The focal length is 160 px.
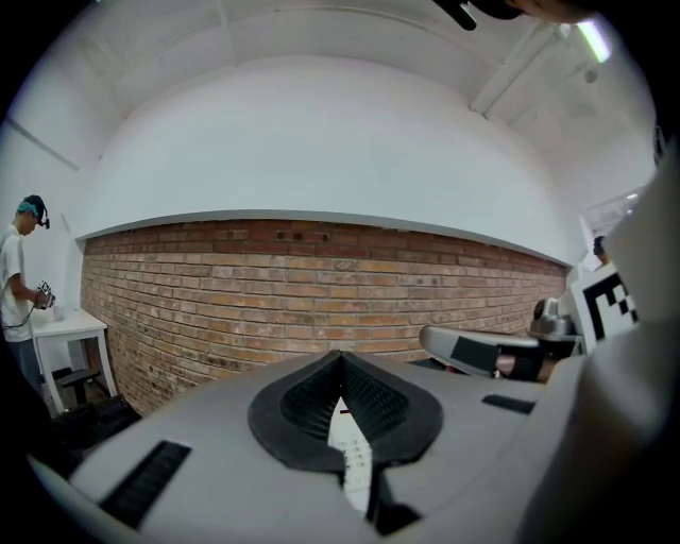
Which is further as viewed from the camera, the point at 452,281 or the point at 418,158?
the point at 452,281

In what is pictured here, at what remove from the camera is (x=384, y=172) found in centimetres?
59.8

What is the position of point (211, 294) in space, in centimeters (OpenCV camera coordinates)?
(-58.5, 10.6, 61.5)

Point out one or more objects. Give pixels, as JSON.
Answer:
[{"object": "person", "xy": [21, 279]}]

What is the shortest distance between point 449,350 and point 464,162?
1106 mm

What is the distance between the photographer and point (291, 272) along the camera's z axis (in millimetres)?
663

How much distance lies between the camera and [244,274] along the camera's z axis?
642 mm

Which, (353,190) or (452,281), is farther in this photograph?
(452,281)

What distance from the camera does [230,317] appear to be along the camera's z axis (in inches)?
24.12

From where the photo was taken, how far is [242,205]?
52.7cm

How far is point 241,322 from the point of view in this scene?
2.021 feet

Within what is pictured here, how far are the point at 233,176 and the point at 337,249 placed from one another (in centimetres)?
54.4

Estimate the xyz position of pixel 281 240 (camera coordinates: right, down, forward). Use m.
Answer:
(-0.260, -0.136, 0.674)

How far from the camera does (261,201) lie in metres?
0.535

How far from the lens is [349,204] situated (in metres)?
0.566

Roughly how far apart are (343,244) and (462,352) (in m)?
0.635

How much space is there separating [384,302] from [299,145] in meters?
0.785
